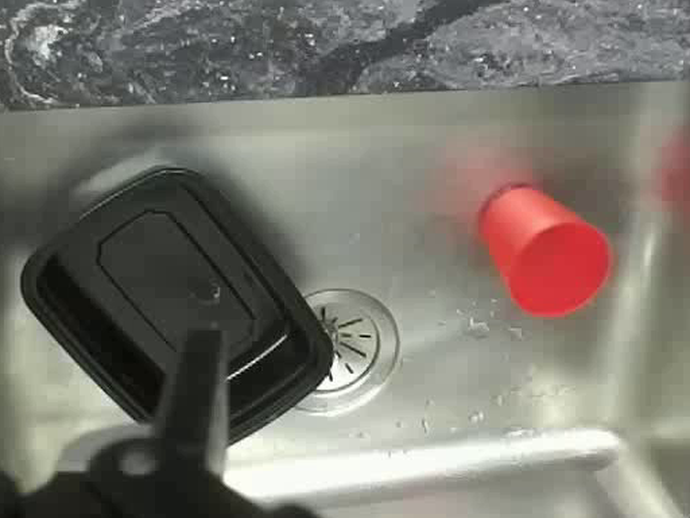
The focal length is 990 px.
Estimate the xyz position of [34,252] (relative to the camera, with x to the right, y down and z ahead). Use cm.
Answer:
(-21.2, -0.4, 66.9)

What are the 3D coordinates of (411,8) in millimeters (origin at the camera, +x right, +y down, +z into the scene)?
(35, -131, 516)

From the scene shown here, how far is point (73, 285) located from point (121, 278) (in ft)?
0.118

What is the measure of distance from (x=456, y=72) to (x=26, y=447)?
0.422 meters

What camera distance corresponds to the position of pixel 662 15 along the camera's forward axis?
550 millimetres

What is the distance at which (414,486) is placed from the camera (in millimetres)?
848

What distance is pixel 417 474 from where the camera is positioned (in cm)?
85.0

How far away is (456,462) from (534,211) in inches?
10.42

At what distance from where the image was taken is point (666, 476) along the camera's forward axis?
821 millimetres

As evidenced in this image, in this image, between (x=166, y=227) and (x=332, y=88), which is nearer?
(x=332, y=88)

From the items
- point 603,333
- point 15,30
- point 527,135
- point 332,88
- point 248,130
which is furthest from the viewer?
point 603,333

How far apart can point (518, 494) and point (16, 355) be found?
43.7cm

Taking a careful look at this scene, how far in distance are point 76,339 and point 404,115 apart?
0.904 ft

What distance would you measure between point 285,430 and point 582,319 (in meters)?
0.262

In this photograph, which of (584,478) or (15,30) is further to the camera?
(584,478)

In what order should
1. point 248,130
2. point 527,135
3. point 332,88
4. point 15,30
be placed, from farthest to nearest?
point 527,135 → point 248,130 → point 332,88 → point 15,30

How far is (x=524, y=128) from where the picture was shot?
72.5cm

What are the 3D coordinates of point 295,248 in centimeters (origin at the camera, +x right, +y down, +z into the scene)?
(-3.7, -0.8, 73.1)

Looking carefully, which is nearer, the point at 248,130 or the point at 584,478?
the point at 248,130

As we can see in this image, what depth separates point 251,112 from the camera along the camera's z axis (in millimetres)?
673

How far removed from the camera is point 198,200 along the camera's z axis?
669mm

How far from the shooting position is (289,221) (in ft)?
2.359

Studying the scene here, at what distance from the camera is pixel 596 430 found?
87.6cm
